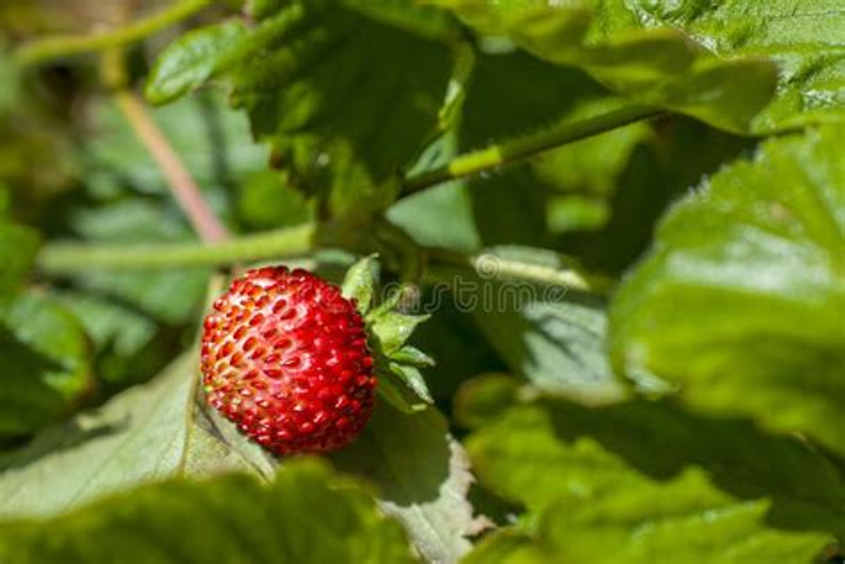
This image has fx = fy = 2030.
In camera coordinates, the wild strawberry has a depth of 13 cm.
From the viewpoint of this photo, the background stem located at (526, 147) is 14 cm away.
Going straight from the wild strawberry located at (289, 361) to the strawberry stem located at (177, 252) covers 4 cm.
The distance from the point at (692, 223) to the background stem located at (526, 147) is 2 cm.
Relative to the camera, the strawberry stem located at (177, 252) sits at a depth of 17 cm.
